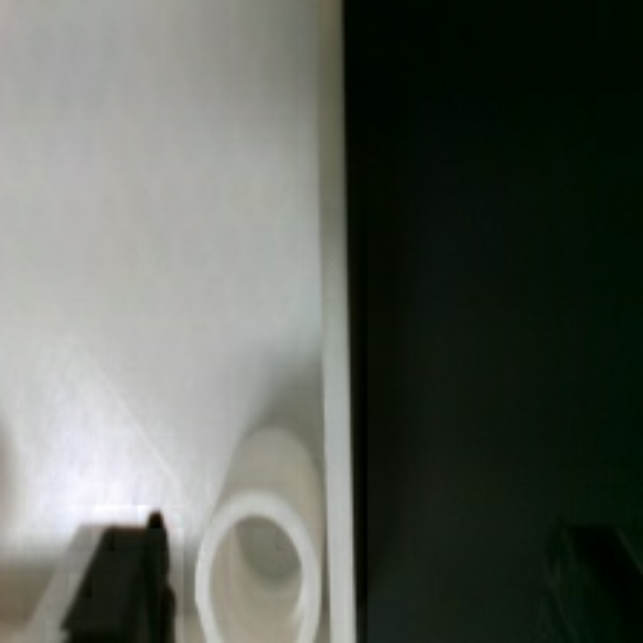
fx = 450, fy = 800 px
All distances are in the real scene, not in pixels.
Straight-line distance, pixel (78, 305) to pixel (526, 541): 149 mm.
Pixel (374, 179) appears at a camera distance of 134 mm.
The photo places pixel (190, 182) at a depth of 135 mm.
